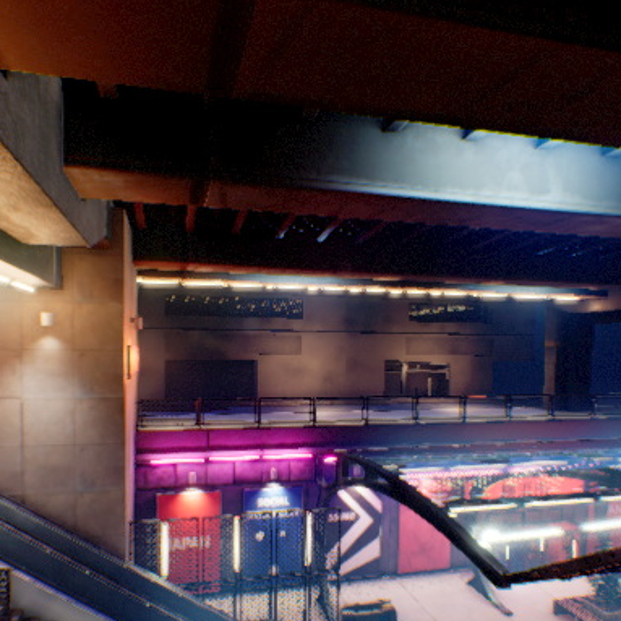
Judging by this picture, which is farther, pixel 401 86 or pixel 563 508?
pixel 563 508

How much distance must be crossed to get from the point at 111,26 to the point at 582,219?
11.2 meters

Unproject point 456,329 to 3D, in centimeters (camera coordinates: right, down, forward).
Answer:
(1325, 206, 4757)

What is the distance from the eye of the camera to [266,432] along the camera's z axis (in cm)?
2181

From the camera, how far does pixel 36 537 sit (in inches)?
534

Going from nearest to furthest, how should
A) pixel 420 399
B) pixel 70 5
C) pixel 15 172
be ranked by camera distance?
pixel 70 5 < pixel 15 172 < pixel 420 399

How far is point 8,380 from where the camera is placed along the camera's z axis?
51.2 ft

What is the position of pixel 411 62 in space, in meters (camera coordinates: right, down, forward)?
(1.05, -2.56, 5.85)

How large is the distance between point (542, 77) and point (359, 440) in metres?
18.8

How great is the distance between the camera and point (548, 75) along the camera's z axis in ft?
20.0

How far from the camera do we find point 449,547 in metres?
23.7

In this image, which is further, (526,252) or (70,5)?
(526,252)

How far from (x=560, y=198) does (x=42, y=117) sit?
1022cm

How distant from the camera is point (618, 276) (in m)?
26.1

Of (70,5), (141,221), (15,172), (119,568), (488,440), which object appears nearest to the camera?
(70,5)

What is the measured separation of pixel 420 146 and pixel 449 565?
20.5 metres

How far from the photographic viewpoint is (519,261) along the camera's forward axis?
24629mm

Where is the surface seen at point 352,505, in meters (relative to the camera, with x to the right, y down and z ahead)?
(1.89, 8.83, 22.47)

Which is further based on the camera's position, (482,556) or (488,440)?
(488,440)

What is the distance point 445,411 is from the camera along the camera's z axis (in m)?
35.6

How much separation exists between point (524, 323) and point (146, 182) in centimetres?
4590

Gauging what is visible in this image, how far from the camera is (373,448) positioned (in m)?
22.8

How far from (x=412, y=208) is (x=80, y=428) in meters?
12.0
